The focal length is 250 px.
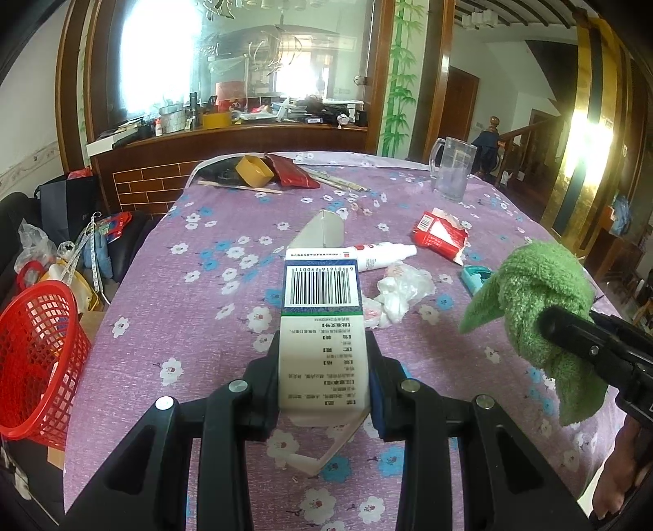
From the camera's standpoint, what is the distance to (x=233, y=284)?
0.258 m

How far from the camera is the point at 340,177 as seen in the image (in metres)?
0.567

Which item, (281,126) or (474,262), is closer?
(474,262)

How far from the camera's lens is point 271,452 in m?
0.137

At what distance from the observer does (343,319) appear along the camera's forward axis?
0.336ft

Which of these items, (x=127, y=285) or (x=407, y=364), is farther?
(x=127, y=285)

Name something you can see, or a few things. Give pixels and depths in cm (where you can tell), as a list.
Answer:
- red mesh basket [36, 351]
- white tube [381, 255]: 28.7 cm
- torn red packet [440, 237]: 35.5 cm
- barcode [322, 286]: 11.1 cm
- purple flowered table [195, 327]: 21.0 cm

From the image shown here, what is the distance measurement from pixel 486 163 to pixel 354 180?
9.361 ft

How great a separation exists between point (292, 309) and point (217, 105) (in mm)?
989

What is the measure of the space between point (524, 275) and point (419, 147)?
1.035 m

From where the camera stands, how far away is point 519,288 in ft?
0.356

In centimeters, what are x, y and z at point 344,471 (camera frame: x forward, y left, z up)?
(12.9, -1.3, -13.3)

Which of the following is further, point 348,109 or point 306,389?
point 348,109

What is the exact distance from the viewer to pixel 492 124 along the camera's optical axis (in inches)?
83.79

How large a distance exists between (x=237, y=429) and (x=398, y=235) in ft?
1.172

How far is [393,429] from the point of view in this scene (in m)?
0.064

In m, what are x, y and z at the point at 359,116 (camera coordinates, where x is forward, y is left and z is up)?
(0.798, -0.131, 0.583)

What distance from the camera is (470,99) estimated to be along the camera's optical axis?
334.3cm
